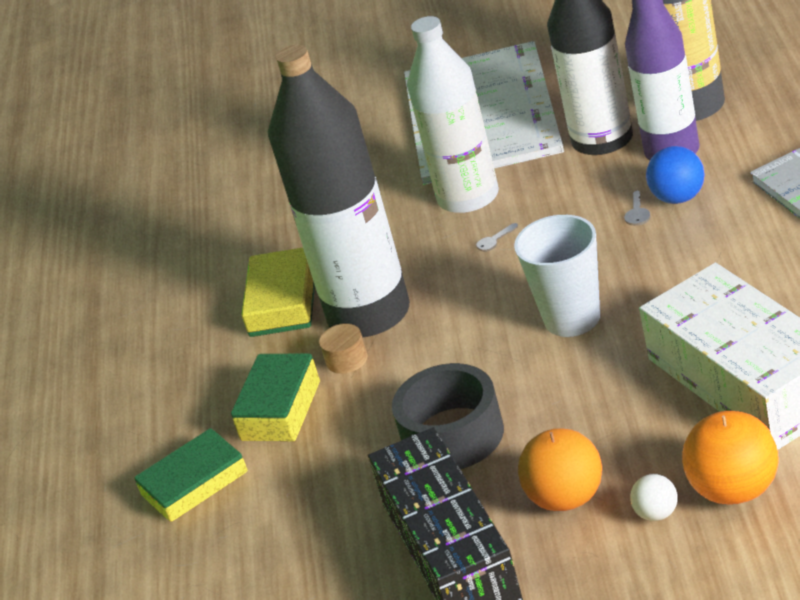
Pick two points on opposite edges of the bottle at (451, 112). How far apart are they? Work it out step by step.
Actual size ~ 6.7 cm
Edges: (416, 122), (478, 106)
Size in pixels = sqrt((478 - 416)**2 + (122 - 106)**2) = 64 px
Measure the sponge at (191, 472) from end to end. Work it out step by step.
Actual size ~ 9.2 cm
Edges: (149, 501), (232, 446)
Size in pixels = sqrt((232 - 149)**2 + (501 - 446)**2) = 100 px
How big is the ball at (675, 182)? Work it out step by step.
Actual size ~ 5.8 cm
Edges: (675, 146), (675, 203)
Size in pixels = 203 - 146 = 57 px
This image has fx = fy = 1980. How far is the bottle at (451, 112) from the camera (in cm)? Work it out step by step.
Distance from the camera = focal length * actual size / size in pixels = 1980 * 6.7 / 64 = 207.3 cm
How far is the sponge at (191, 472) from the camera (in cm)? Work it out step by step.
Distance from the camera = focal length * actual size / size in pixels = 1980 * 9.2 / 100 = 182.2 cm
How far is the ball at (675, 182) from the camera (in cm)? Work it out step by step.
Distance from the camera = focal length * actual size / size in pixels = 1980 * 5.8 / 57 = 201.5 cm
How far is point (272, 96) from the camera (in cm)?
240.5
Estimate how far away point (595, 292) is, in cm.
190.2
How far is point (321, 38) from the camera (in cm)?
249.0
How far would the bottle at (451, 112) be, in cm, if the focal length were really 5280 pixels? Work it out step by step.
Distance from the camera = focal length * actual size / size in pixels = 5280 * 6.7 / 64 = 552.8 cm
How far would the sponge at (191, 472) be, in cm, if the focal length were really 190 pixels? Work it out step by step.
Distance from the camera = focal length * actual size / size in pixels = 190 * 9.2 / 100 = 17.5 cm
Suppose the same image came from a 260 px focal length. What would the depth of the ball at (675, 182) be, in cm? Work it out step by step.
Distance from the camera = focal length * actual size / size in pixels = 260 * 5.8 / 57 = 26.5 cm
